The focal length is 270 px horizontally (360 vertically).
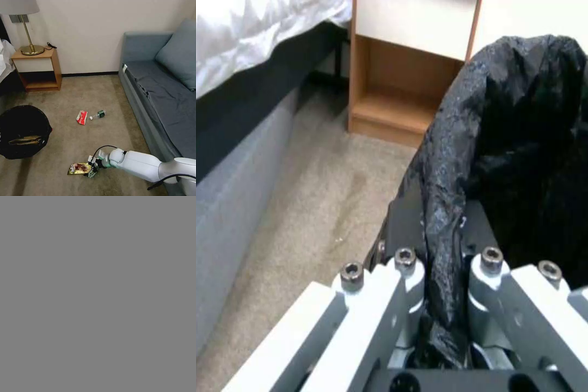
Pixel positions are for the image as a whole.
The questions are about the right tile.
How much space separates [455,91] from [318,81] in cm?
127.9

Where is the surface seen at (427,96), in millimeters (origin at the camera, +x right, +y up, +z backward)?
(165, 341, -1216)

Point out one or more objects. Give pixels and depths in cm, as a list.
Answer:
- crinkly black bag [560, 152]: 18.6 cm

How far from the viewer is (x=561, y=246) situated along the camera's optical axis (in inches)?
8.33

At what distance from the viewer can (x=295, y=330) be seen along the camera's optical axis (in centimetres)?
7.1

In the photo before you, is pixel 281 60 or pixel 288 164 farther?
pixel 288 164

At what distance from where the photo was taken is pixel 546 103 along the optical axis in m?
0.159

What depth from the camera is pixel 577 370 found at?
0.174ft

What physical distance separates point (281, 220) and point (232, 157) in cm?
20.0

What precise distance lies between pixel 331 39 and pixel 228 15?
26.53 inches

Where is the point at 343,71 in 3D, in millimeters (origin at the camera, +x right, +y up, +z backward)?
(-227, 441, -1269)

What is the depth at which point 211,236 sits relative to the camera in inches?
17.76

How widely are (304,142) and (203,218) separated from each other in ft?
1.777

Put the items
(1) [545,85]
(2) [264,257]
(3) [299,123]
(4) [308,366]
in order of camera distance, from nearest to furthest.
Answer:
(4) [308,366]
(1) [545,85]
(2) [264,257]
(3) [299,123]

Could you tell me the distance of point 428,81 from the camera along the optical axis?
3.934ft

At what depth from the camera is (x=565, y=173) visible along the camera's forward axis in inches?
7.53

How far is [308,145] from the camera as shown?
938 millimetres
